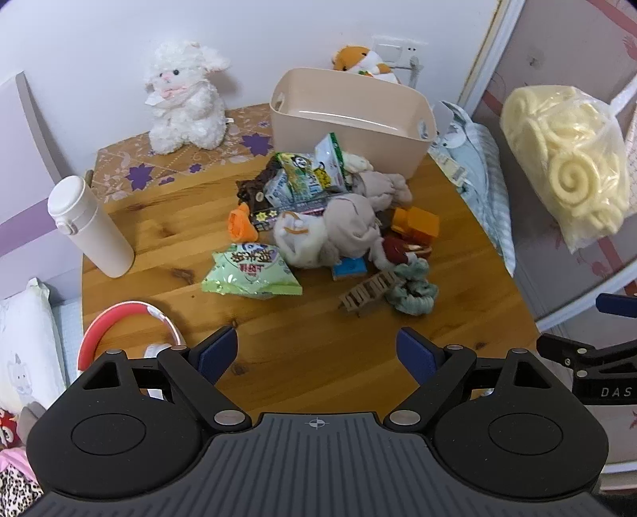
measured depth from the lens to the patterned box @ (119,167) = 0.52 m
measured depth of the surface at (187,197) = 0.49 m
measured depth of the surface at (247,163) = 0.54 m
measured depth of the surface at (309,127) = 0.44 m
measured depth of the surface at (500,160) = 0.70 m
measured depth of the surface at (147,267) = 0.41 m
